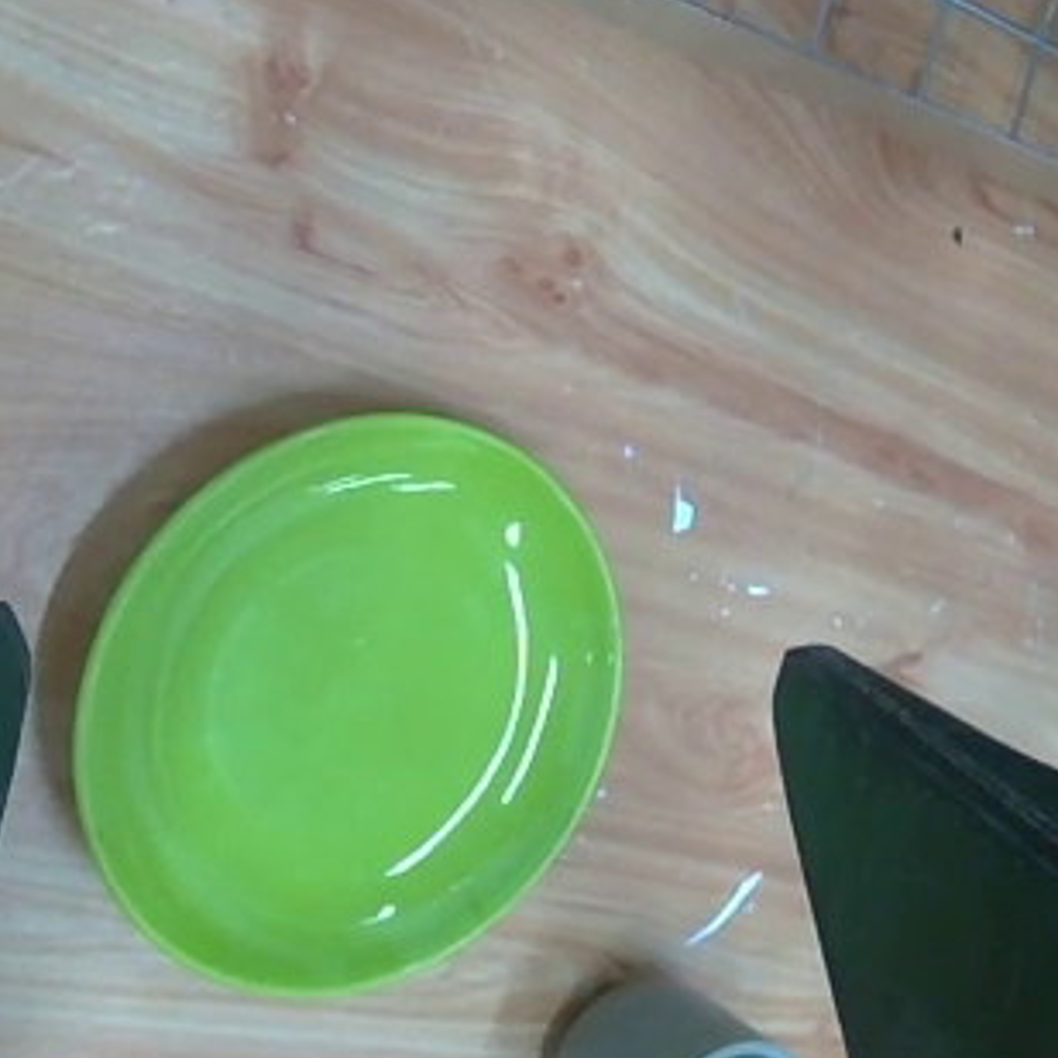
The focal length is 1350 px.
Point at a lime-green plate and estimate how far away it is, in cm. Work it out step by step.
Location: (352, 695)
Edges: (135, 918), (563, 491)
Apparent size = sqrt((563 - 135)^2 + (918 - 491)^2) = 605 px
Physical size ≈ 14.9 cm
Depth = focal length * physical size / apparent size = 1350 * 14.9 / 605 = 33.2 cm
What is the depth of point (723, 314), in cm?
38.7
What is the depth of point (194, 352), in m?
0.314
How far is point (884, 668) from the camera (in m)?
0.447
